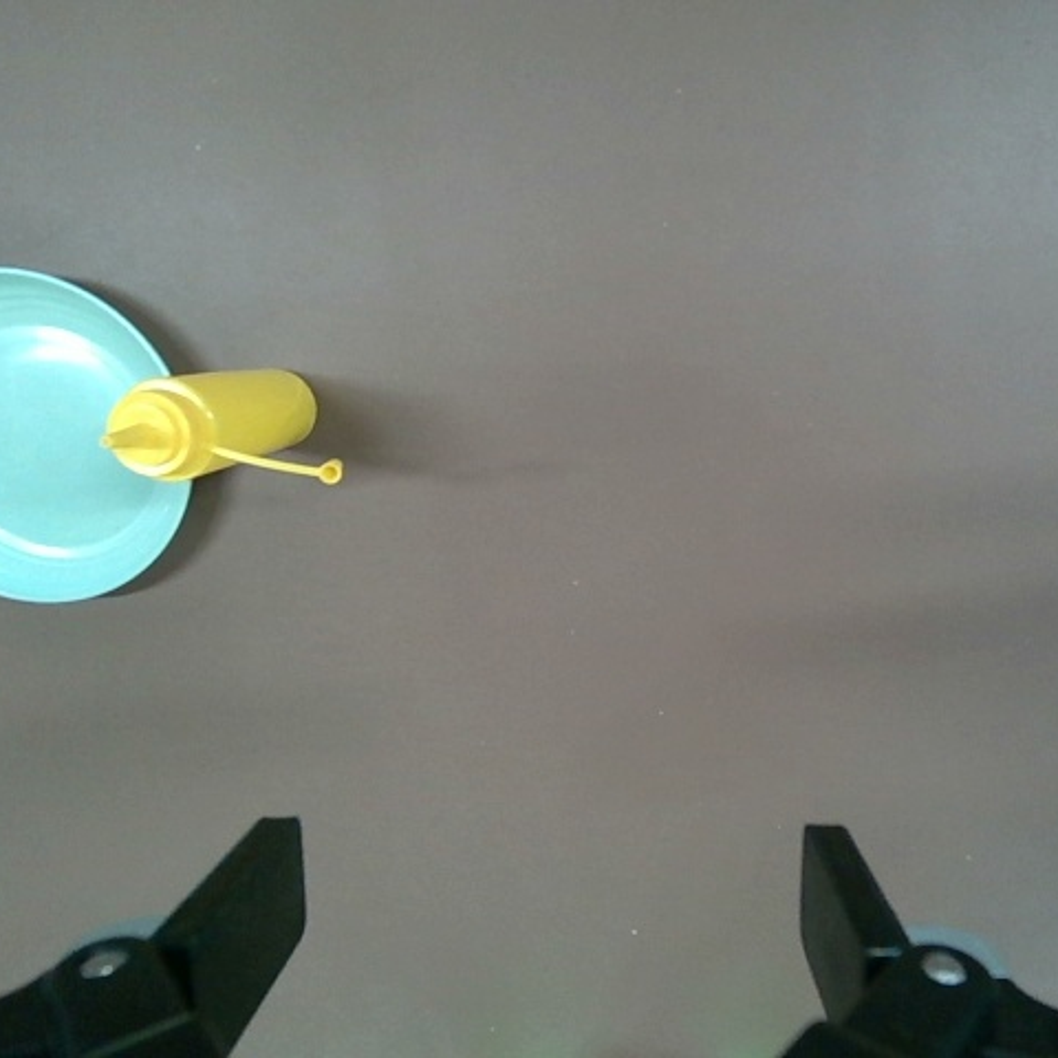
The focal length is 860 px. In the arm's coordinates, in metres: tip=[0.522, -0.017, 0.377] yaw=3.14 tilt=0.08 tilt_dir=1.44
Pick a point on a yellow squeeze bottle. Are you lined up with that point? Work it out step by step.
Yellow squeeze bottle: at (212, 417)
Where the gripper would land: (598, 509)
Offset right in the picture ≈ -0.173 m
Offset up in the picture ≈ 0.069 m
Picture right, in the arm's axes = (cos(yaw), sin(yaw)) = (cos(3.14), sin(3.14)) = (-1.000, 0.002)
Picture up, in the arm's axes = (-sin(yaw), cos(yaw)) = (-0.002, -1.000)
Move = offset right × picture right + offset up × picture up = -0.173 × (-1.000, 0.002) + 0.069 × (-0.002, -1.000) = (0.173, -0.069) m
Target = tip + move = (0.522, -0.017) + (0.173, -0.069) = (0.695, -0.086) m
Distance to move = √(0.173² + (-0.069)²) = 0.186 m
Lined up (within 0.02 m)? 0.186 ≥ 0.02, so no
